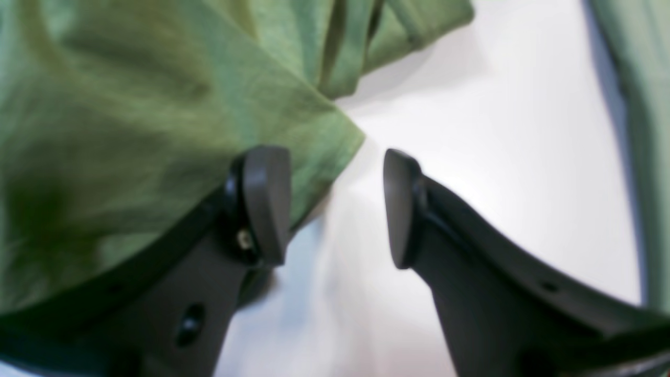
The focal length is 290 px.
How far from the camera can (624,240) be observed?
0.172 m

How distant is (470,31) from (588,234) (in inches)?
5.46

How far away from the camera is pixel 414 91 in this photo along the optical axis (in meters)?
0.159

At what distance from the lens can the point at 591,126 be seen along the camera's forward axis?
17.5cm

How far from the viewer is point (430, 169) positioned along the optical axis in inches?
6.16

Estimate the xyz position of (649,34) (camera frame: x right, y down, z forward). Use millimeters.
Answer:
(203, -100, 181)

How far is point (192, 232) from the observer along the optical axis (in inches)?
2.91

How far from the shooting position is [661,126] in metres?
0.173

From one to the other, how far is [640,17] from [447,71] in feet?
0.471

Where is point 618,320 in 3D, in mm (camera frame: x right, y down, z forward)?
(45, 21, 45)

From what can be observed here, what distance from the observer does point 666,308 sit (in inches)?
6.57

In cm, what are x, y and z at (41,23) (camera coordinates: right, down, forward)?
(-10.8, -6.1, 10.2)

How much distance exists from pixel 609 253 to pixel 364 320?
0.155 m

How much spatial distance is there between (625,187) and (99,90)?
0.282 meters

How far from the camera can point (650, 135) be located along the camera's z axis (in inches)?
6.79

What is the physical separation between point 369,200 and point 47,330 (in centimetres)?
12.3

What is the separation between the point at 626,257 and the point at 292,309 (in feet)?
0.658

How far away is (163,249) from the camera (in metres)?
0.068
